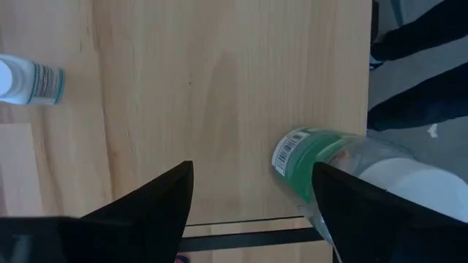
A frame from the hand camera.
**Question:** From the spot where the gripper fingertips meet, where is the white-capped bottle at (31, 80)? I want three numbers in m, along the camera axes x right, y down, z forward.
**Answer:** (-0.232, -0.077, 0.145)

